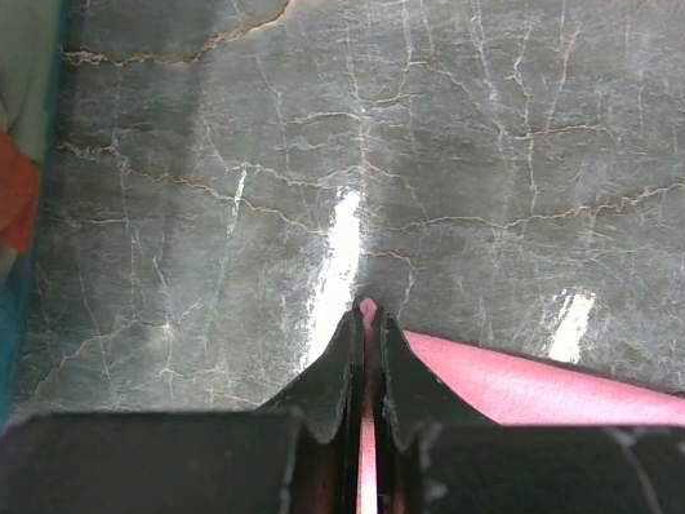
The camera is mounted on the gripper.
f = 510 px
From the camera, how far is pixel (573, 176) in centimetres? 13.3 centimetres
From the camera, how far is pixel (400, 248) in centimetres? 14.7 centimetres
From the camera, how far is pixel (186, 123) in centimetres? 15.1 centimetres
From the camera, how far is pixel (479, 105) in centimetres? 13.4 centimetres
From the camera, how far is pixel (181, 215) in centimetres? 15.8 centimetres
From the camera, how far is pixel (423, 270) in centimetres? 14.7 centimetres
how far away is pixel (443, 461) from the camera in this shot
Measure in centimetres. 3.2 centimetres
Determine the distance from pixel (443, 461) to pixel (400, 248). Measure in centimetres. 11.7 centimetres
